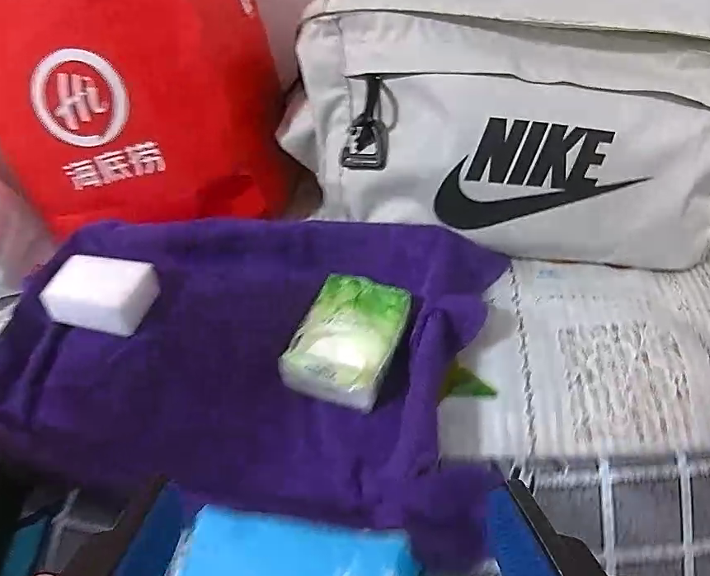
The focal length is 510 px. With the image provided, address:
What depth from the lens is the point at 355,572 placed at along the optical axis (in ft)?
0.52

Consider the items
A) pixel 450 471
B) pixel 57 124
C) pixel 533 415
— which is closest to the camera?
pixel 450 471

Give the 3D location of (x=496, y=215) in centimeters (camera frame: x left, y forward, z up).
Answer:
(-8.9, 31.2, 4.7)

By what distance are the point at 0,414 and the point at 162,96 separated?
0.835 feet

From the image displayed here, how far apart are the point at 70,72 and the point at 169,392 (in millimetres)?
241

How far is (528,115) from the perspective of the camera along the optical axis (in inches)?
11.20

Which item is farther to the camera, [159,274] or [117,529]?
[159,274]

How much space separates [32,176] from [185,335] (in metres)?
0.22

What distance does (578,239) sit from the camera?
311 mm

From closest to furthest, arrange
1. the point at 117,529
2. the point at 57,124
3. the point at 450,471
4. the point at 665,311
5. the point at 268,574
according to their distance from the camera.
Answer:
the point at 117,529 < the point at 268,574 < the point at 450,471 < the point at 665,311 < the point at 57,124

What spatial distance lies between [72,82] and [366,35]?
0.21 metres

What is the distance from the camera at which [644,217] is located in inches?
11.52

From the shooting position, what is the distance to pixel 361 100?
0.32m

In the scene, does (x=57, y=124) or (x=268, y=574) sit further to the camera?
(x=57, y=124)

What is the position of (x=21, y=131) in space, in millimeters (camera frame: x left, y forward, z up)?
(271, 340, 139)

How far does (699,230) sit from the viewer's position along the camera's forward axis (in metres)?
0.29

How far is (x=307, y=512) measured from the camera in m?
0.22

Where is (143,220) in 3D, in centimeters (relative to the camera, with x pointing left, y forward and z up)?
(17.6, 39.8, 6.0)

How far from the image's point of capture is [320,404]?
27.3 centimetres

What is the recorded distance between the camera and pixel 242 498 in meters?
0.24

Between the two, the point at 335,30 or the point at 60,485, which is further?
the point at 335,30

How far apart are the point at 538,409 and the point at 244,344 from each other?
0.598ft

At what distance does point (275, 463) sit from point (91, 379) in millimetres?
159
